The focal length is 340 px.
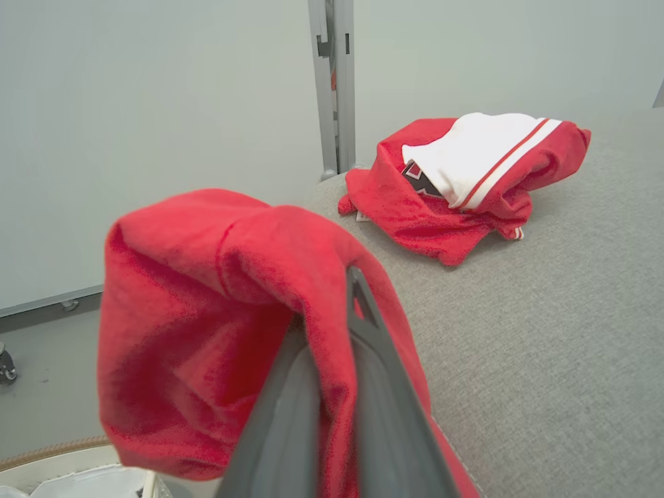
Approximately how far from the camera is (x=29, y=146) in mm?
556

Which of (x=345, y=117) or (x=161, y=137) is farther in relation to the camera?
(x=345, y=117)

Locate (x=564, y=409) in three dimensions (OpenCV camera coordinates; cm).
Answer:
(13.5, 9.3, 19.6)

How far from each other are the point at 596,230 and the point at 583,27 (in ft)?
2.455

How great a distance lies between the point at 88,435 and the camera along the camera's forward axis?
54.4 centimetres

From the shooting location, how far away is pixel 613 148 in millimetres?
430

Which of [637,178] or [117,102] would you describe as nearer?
[637,178]

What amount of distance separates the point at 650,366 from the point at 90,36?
2.494 feet

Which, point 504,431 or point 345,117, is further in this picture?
point 345,117

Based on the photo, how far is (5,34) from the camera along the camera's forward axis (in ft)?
1.524

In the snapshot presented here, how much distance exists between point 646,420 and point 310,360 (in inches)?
8.74

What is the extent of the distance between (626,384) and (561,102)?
89.4 cm

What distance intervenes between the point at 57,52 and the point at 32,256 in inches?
15.79

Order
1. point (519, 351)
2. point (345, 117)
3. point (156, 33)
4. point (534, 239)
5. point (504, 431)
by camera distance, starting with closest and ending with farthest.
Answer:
point (504, 431) → point (519, 351) → point (534, 239) → point (156, 33) → point (345, 117)

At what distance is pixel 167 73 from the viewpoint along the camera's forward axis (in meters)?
0.569

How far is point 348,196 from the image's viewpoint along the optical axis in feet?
1.281

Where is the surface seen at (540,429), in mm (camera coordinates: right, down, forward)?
(119, 103, 192)

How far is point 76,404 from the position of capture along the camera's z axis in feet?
1.942

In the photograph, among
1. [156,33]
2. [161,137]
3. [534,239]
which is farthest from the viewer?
[161,137]

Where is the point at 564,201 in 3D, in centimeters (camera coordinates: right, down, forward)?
(23.5, -4.8, 34.2)

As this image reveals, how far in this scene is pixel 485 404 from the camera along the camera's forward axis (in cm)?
21.0

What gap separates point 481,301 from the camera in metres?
0.262

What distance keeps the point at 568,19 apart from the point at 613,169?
1.902 feet
